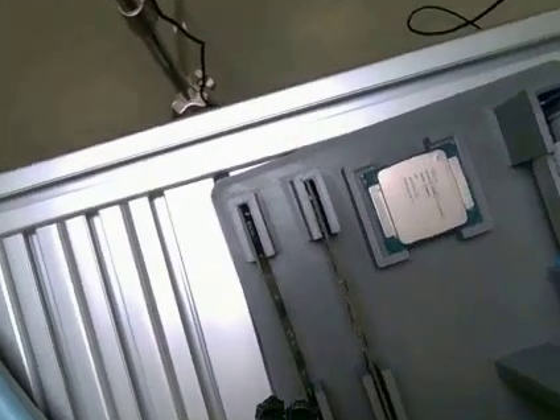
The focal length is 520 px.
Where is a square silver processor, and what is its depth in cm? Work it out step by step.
Location: (420, 196)
Edge pixels: (376, 213), (466, 181)
Size in pixels = √((466 − 376)² + (213 − 181)²) = 96 px
Real size ≈ 4.9 cm
Depth = focal length × real size ÷ size in pixels = 520 × 4.9 ÷ 96 = 26.5 cm
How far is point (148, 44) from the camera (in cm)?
56.0
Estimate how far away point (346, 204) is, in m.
0.29
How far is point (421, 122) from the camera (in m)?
0.28
